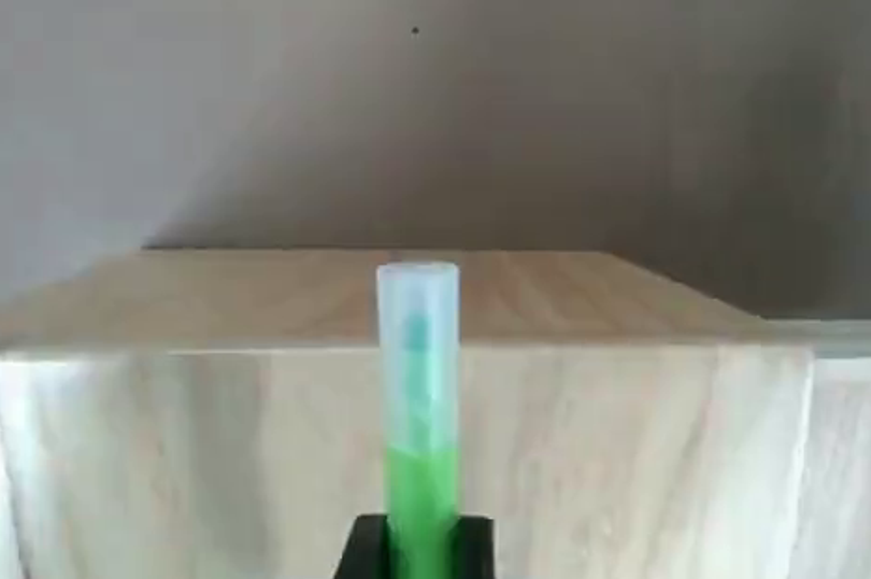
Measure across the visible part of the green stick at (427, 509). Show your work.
Actual span: about 1.4 cm
Edges: (385, 509), (456, 509)
Span in pixels = 456 - 385 = 71 px
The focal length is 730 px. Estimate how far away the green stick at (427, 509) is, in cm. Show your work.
Distance = focal length * actual span / span in pixels = 730 * 1.4 / 71 = 14.4 cm
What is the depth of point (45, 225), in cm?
37.7
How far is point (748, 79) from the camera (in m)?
0.40
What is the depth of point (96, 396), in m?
0.19
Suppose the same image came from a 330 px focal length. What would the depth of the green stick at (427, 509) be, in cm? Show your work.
Distance = focal length * actual span / span in pixels = 330 * 1.4 / 71 = 6.5 cm
